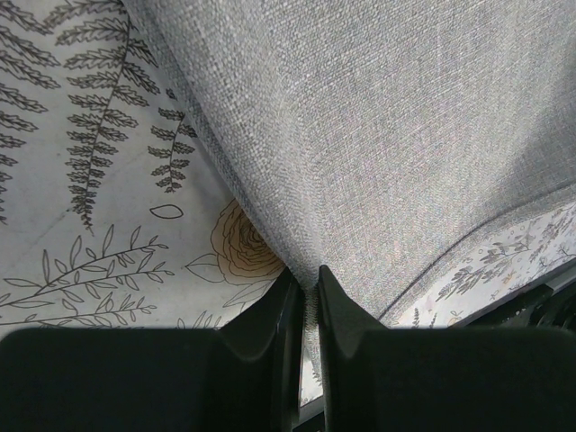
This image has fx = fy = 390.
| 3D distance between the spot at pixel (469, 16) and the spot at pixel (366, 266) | 0.105 m |
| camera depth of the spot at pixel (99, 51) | 0.087 m |
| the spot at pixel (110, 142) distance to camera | 0.097 m |
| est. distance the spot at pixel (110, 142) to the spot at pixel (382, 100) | 0.087 m |
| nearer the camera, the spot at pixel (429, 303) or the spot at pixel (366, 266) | the spot at pixel (366, 266) |
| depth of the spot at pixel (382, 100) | 0.133 m |
